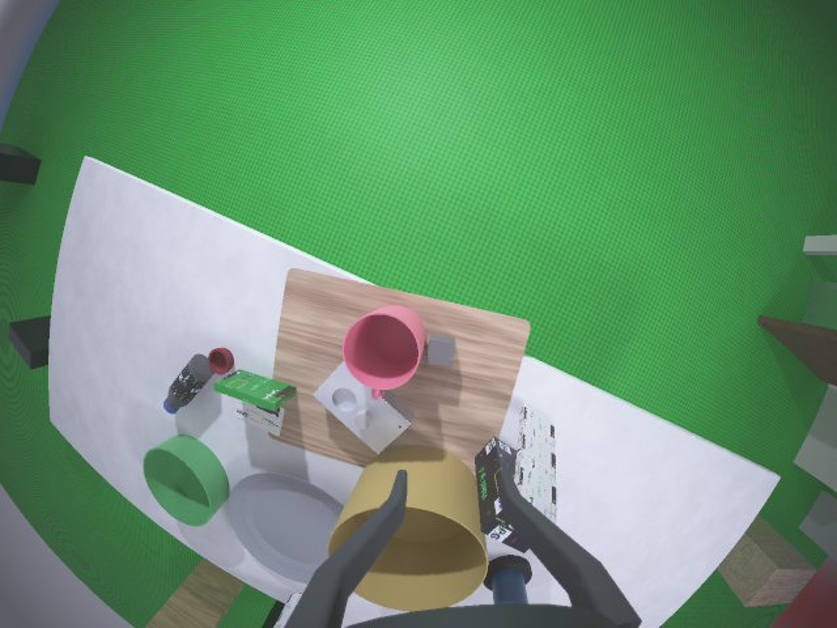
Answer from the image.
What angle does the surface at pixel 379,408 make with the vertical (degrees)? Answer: 88°.
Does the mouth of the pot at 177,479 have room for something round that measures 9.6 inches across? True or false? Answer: False.
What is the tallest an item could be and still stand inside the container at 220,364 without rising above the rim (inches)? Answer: 0.6 inches.
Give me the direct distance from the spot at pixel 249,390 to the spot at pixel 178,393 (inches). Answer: 6.5 inches.
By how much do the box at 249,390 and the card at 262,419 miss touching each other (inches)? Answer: 0.7 inches.
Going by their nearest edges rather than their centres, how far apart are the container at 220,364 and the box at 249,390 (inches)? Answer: 0.5 inches.
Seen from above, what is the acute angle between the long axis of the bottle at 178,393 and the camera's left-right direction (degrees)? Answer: 41°.
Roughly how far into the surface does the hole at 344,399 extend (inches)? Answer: 0.4 inches.
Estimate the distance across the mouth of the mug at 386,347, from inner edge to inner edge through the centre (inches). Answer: 3.3 inches.
